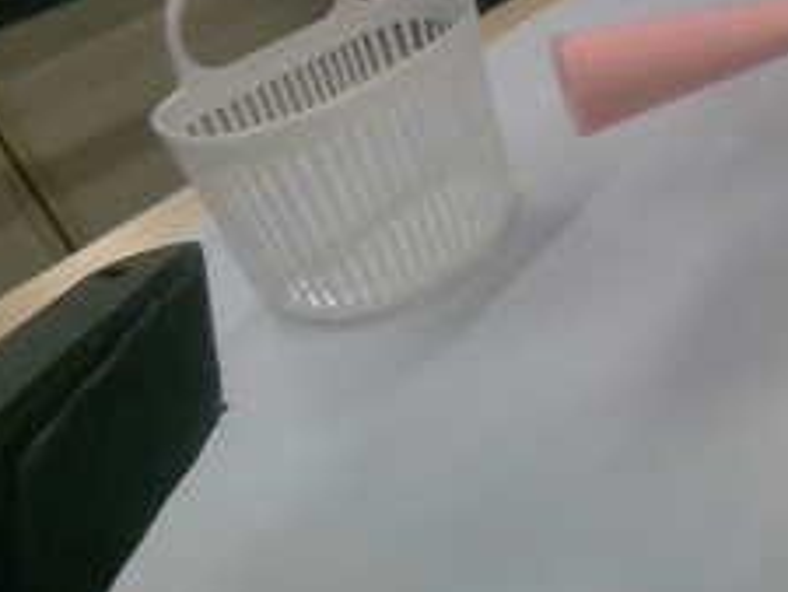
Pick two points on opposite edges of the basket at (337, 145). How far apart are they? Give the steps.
Physical size ≈ 12.1 cm
Edges: (172, 153), (486, 84)
Size in pixels = √((486 - 172)² + (153 - 84)²) = 321 px
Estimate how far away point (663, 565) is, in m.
0.193
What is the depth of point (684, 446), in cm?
22.1
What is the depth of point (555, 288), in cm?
29.5
